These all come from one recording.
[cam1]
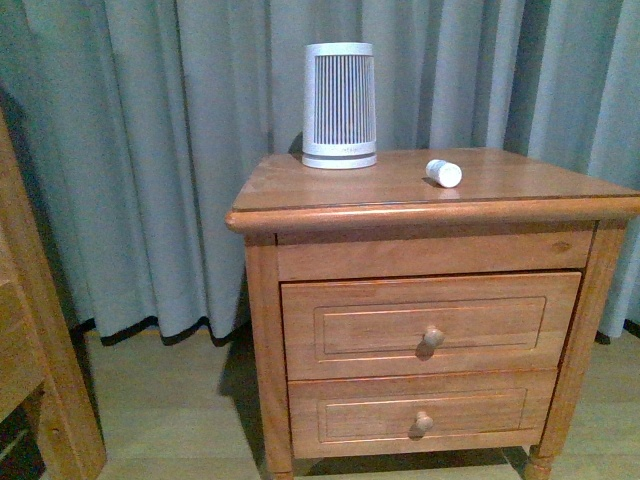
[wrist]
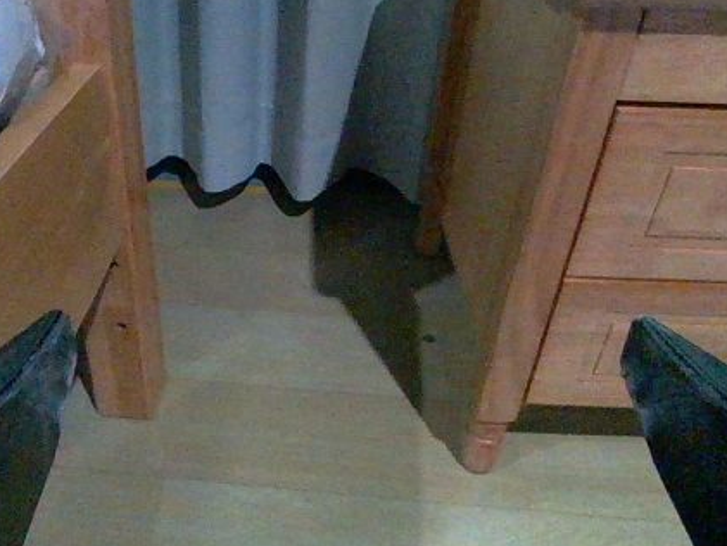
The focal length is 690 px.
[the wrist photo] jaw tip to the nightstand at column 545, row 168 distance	40 cm
